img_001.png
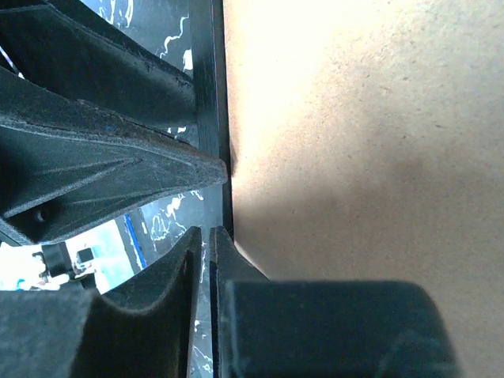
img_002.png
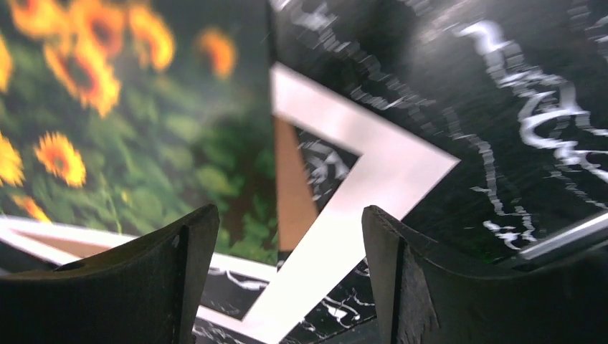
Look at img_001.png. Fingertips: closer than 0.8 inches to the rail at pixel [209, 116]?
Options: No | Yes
No
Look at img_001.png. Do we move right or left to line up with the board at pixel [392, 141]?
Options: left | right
right
